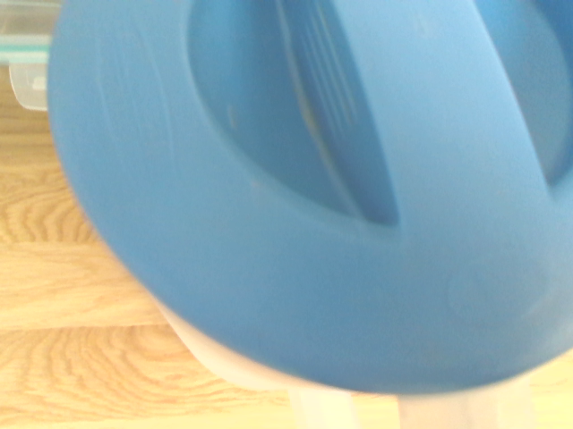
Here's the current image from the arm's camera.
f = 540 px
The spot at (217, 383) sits 12.3 inches from the camera.
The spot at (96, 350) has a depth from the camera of 12.1 inches.
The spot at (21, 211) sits 12.8 inches from the camera.
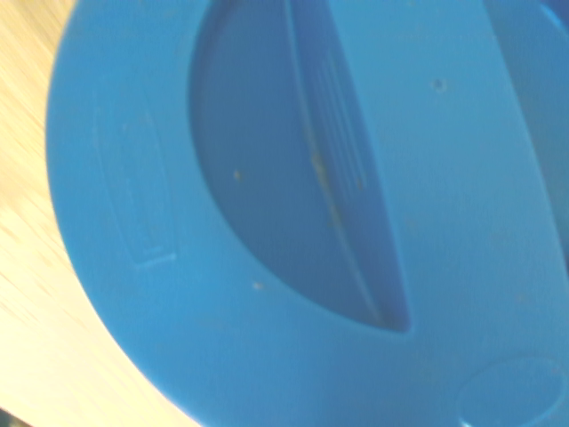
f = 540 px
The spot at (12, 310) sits 15.4 inches from the camera.
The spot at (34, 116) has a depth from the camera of 12.6 inches.
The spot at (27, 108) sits 12.4 inches from the camera.
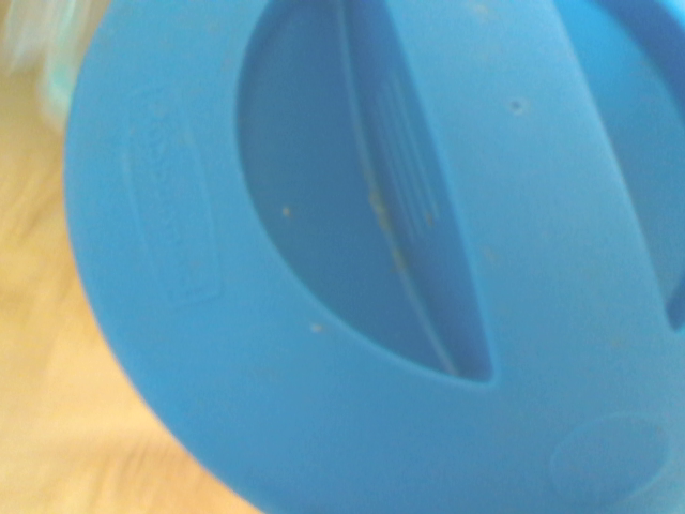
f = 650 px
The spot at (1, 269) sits 14.1 inches from the camera.
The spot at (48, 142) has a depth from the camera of 14.9 inches.
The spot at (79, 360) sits 13.8 inches from the camera.
